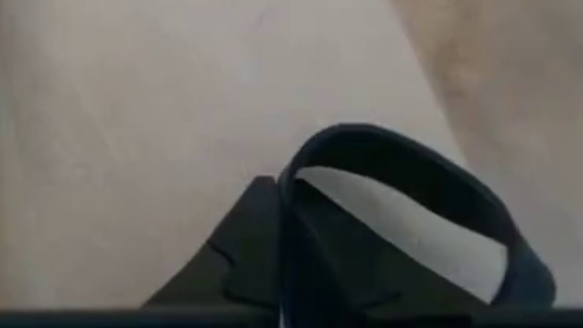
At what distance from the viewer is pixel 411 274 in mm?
69

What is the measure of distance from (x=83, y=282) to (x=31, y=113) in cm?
3.9

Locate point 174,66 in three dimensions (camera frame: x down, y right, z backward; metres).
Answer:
(-0.022, -0.027, -0.116)

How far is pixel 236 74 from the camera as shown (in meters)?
0.117

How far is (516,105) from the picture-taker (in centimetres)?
12.5

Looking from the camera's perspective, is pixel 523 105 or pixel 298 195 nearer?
pixel 298 195

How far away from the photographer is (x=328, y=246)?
0.077 m

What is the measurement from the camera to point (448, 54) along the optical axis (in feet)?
0.409

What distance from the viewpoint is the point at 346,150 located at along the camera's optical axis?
117mm

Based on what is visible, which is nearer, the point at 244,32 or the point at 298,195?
the point at 298,195

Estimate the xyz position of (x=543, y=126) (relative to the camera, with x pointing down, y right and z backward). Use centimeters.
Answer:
(-0.9, 5.7, -12.5)

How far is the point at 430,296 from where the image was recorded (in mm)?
64

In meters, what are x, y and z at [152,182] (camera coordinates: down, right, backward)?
(0.004, -0.030, -0.111)

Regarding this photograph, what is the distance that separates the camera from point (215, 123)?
115 mm

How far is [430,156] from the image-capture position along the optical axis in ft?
0.384

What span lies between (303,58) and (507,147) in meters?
0.050

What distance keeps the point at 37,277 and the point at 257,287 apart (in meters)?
0.064

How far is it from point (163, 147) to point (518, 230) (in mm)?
79

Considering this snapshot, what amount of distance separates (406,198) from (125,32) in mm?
74

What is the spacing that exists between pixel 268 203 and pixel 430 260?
0.144ft

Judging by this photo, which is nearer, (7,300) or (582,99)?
(7,300)
